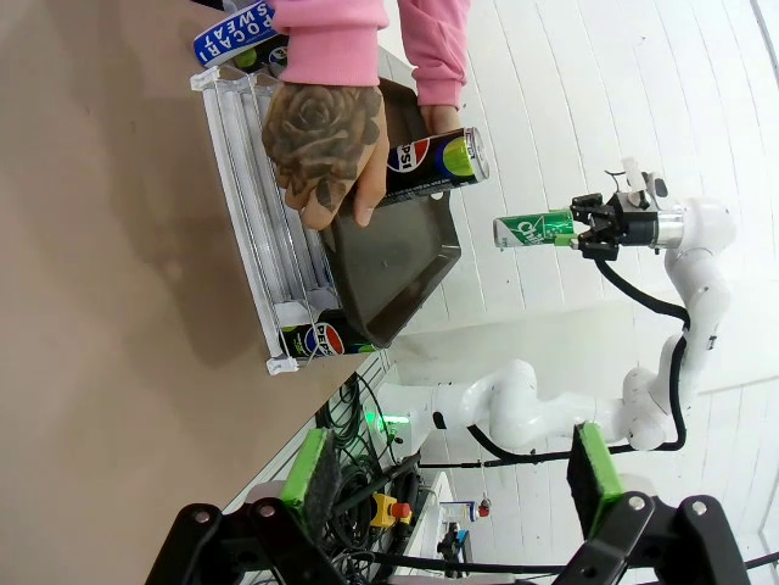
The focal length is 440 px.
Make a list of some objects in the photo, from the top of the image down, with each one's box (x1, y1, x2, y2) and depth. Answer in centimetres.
- blue white can: [194, 0, 279, 67]; 42.7 cm
- white wire rack: [191, 66, 340, 374]; 57.6 cm
- blue white can: [439, 498, 491, 524]; 118.4 cm

